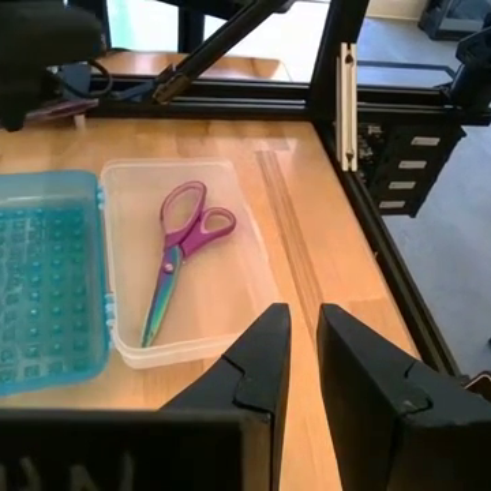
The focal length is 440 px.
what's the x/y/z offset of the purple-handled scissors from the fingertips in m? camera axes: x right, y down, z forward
(-0.076, -0.045, 0.334)
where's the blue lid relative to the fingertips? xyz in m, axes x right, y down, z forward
(-0.220, 0.027, 0.245)
